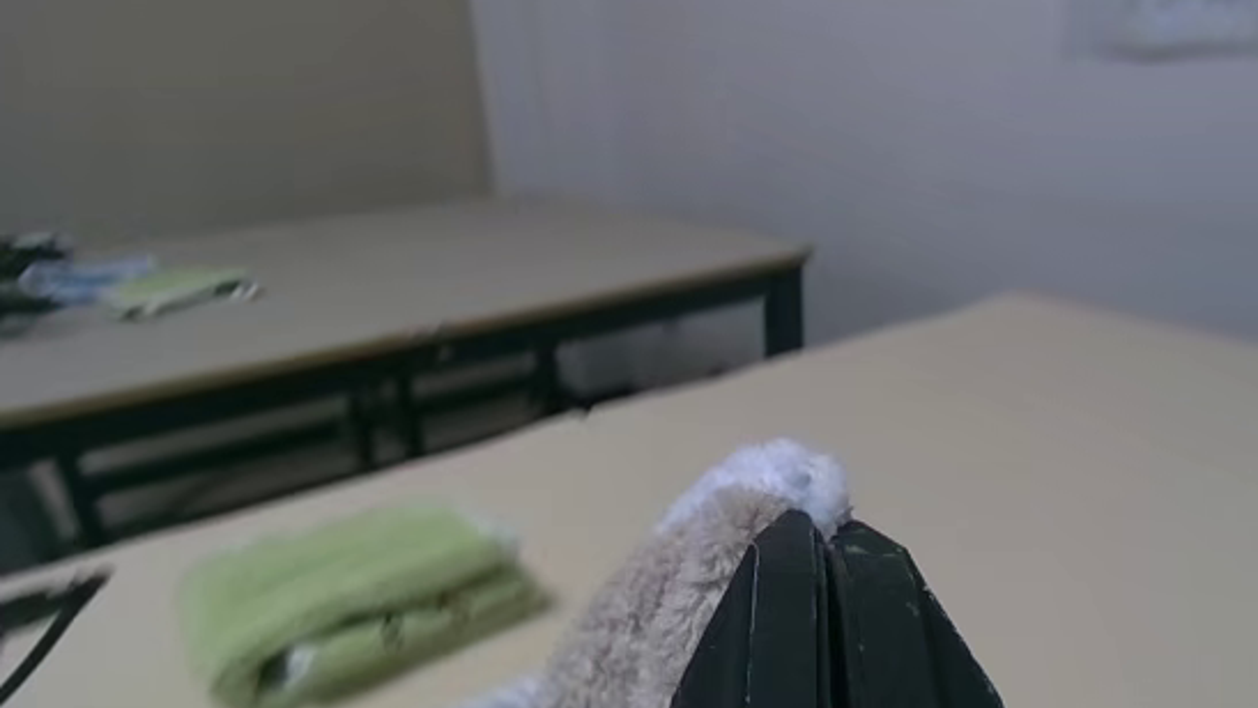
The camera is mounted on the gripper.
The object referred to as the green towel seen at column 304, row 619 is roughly 17 centimetres long.
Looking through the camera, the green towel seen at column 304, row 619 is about 45 centimetres away.
